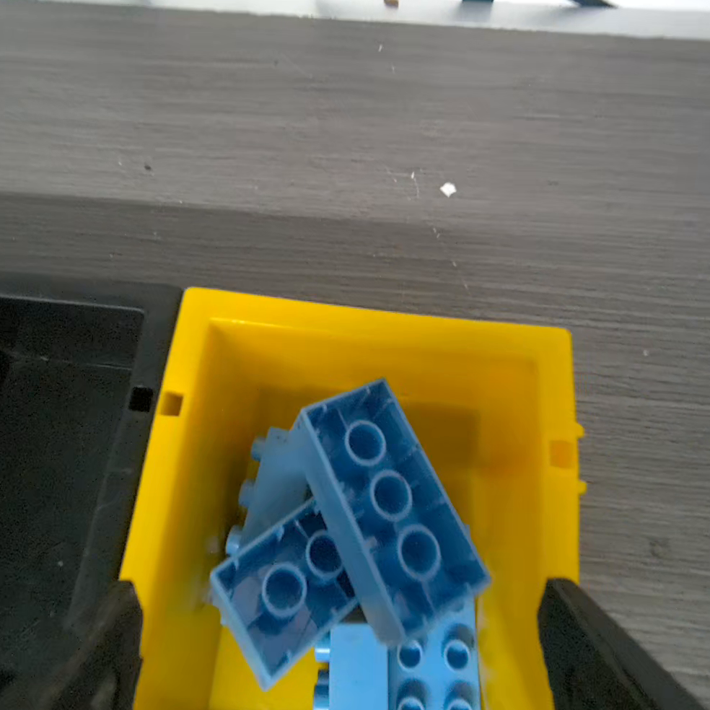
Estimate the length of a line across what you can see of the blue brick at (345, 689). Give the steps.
Actual size ≈ 2.4 cm
Endpoints: (314, 689), (389, 689)
Size in the image = 389 − 314 = 75 px
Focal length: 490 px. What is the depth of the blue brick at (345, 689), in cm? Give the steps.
Distance = focal length × actual size ÷ size in the image = 490 × 2.4 ÷ 75 = 15.7 cm
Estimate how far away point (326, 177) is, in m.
0.26
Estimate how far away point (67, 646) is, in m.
0.07
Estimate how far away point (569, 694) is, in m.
0.08
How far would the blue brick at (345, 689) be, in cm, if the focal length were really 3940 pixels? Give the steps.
Distance = focal length × actual size ÷ size in the image = 3940 × 2.4 ÷ 75 = 126.1 cm
